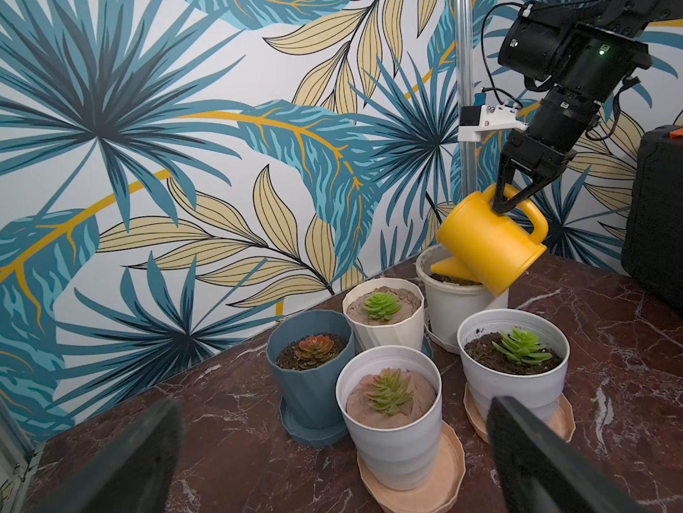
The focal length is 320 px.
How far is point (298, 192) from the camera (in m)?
0.764
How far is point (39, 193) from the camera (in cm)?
53.3
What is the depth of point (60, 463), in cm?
52.6
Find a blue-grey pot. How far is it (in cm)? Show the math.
Position in the image: (307, 387)
Edges: (276, 382), (354, 355)
Span in the image = sqrt((354 - 276)**2 + (382 - 355)**2) = 83 px
Real span ~ 11.5 cm
Distance = focal length * real span / span in the image = 320 * 11.5 / 83 = 44.3 cm
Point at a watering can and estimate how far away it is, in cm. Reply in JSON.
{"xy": [492, 246], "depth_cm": 44.1}
